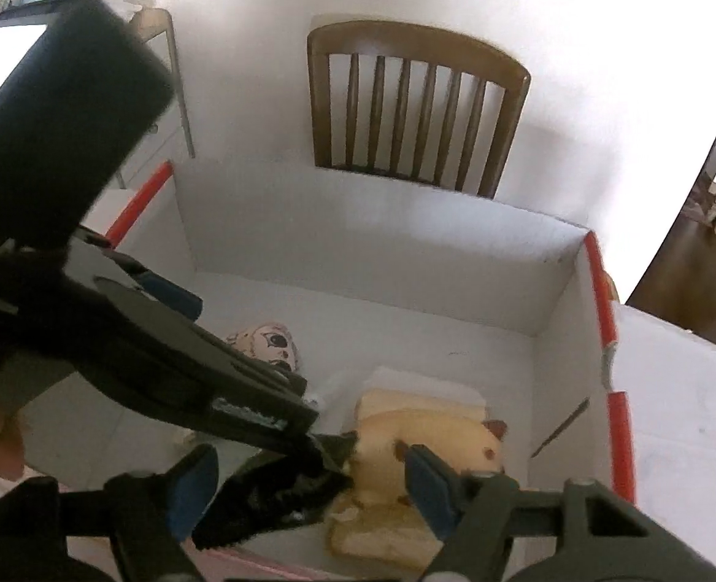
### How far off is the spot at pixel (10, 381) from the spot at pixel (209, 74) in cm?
My estimate is 108.1 centimeters.

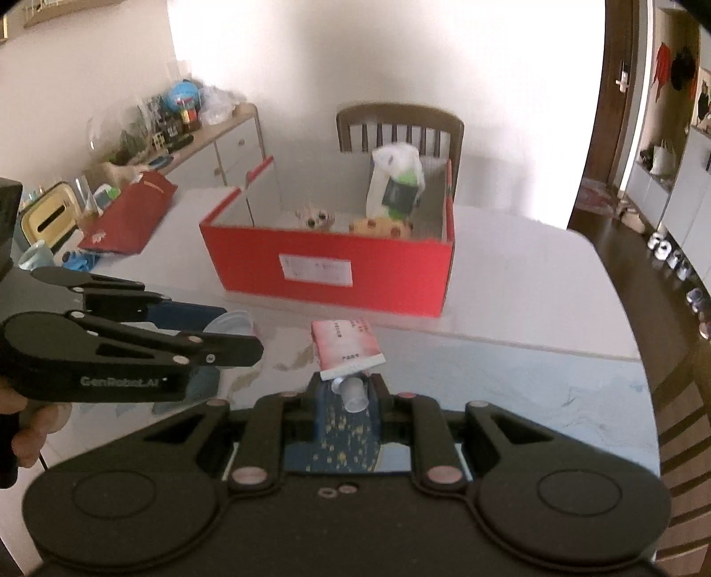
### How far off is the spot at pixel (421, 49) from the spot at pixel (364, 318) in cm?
My estimate is 99.0 centimeters.

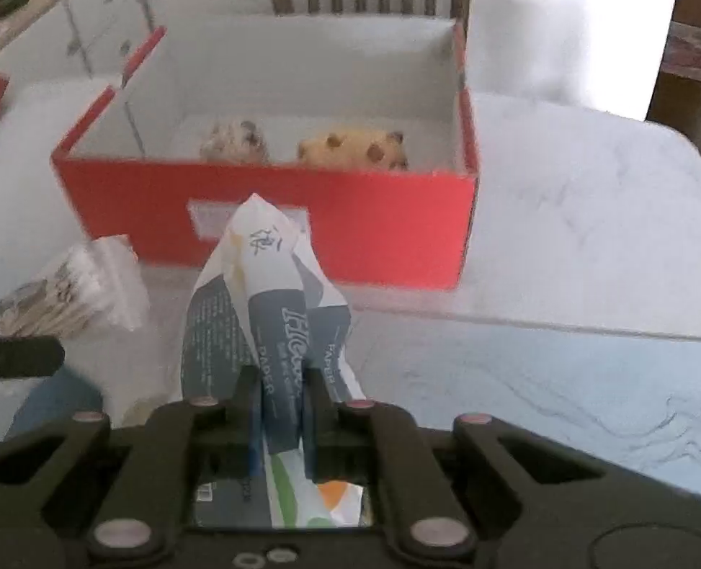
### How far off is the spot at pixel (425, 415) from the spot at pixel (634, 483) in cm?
My estimate is 25.1 centimeters.

